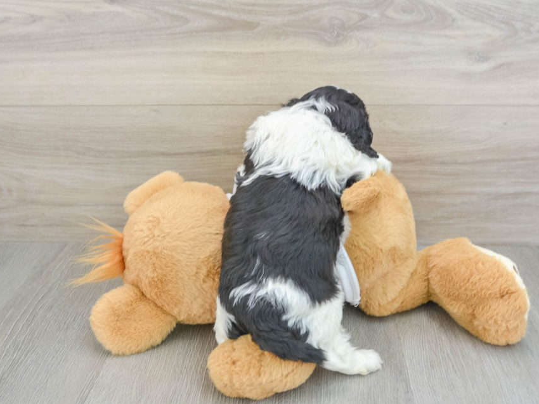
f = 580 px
Guess how far the tan teddy bear is from the lens.
Options: 632 millimeters | 90 millimeters | 172 millimeters | 330 millimeters
=> 632 millimeters
Would the black and white puppy make it through a 72 millimeters-wide passage?
Options: No | Yes
=> No
What is the longest measurement of the tan teddy bear?
Options: 477 millimeters | 967 millimeters
=> 477 millimeters
Depth reading at the black and white puppy?
Options: 1108 millimeters | 548 millimeters
=> 548 millimeters
What distance separates the black and white puppy at x=295, y=231 from the tan teddy bear at x=373, y=250?
Options: 191 millimeters | 121 millimeters
=> 121 millimeters
